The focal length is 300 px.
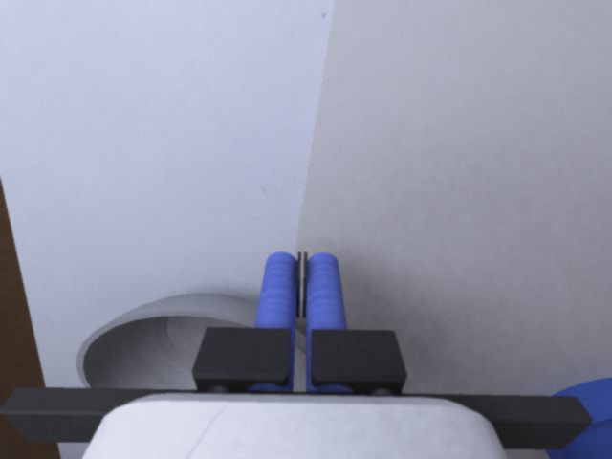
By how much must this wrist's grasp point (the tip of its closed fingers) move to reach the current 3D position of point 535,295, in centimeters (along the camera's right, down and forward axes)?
(13.1, 2.1, 5.2)

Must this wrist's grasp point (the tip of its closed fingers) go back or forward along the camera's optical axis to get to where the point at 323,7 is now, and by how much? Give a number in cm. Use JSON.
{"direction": "back", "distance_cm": 2.1}

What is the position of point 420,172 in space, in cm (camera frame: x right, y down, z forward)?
(4.9, -2.4, 12.8)

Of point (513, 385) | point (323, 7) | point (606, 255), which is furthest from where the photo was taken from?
point (513, 385)

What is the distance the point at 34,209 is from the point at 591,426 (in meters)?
0.362

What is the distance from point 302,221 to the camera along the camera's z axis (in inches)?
5.66

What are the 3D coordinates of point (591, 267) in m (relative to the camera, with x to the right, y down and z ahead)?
(0.149, 0.020, 0.157)

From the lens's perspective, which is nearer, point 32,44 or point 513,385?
point 32,44

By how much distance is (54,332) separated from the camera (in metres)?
0.198

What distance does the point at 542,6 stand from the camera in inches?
3.76

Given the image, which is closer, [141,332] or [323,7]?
[323,7]

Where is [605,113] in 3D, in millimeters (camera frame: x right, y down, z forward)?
(113, -44, 113)

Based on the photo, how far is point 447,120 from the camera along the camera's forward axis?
11.6 centimetres

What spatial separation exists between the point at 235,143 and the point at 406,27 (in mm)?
74

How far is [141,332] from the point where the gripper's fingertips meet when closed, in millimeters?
116

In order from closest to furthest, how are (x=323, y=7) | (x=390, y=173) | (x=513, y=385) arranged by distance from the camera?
1. (x=323, y=7)
2. (x=390, y=173)
3. (x=513, y=385)

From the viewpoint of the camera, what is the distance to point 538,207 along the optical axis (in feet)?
0.450

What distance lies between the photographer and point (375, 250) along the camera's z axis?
0.501 feet

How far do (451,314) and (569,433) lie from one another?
11.3 centimetres

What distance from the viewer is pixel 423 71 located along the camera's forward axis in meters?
0.107

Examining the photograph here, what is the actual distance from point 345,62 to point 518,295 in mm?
157

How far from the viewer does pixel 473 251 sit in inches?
6.00

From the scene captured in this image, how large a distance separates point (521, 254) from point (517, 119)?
0.238 feet

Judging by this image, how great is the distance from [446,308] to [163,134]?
0.567ft

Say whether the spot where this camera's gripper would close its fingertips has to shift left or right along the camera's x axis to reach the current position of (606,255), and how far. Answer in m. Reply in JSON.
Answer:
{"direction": "right", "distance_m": 0.154}

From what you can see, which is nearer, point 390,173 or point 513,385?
point 390,173

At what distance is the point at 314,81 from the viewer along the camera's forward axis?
4.31 inches
